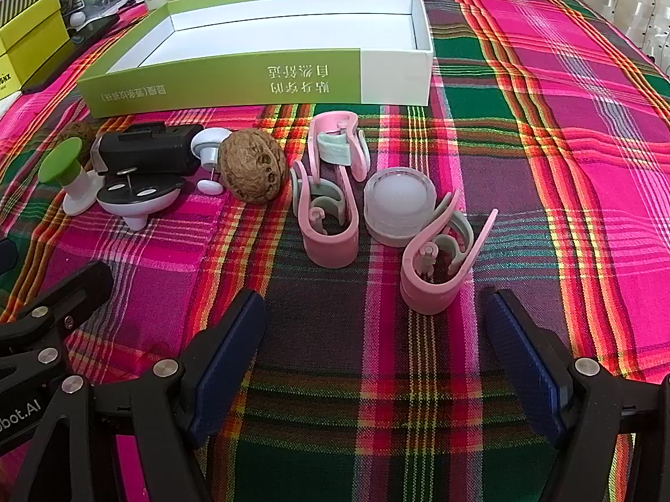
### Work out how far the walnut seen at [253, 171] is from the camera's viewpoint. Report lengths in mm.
132mm

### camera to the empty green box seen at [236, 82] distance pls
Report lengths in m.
0.184m

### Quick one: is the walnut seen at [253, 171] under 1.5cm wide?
Nope

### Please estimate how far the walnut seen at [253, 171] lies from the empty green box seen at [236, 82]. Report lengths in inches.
3.3in

